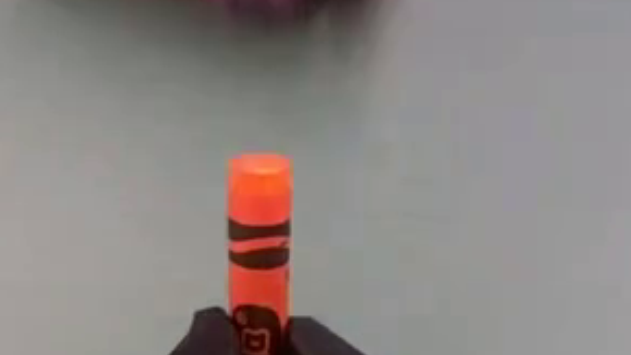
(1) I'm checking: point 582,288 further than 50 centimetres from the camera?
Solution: no
